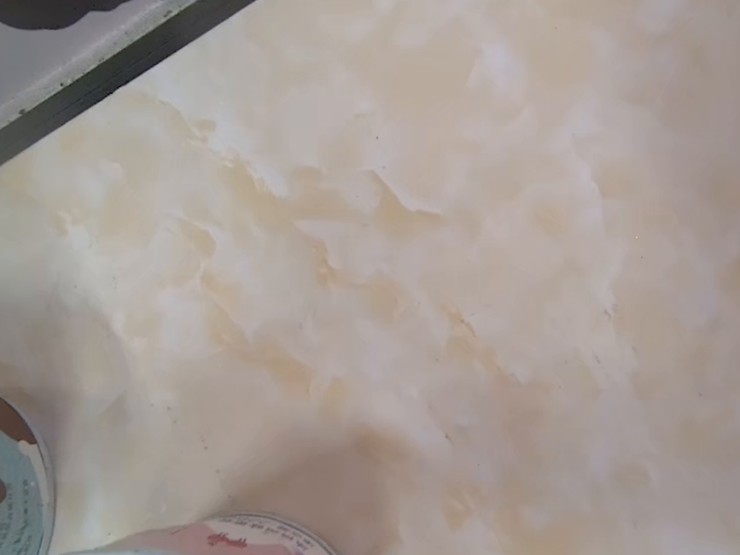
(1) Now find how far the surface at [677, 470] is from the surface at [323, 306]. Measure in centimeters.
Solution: Approximately 11.1cm.
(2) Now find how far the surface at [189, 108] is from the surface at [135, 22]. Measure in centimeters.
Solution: Approximately 10.0cm.
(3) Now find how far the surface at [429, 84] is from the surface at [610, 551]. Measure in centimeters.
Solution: Approximately 14.3cm.
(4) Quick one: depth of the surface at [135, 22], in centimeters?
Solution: Around 27.6cm.
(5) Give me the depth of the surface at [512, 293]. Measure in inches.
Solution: Roughly 6.6in.
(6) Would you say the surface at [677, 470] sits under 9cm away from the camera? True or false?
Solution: false
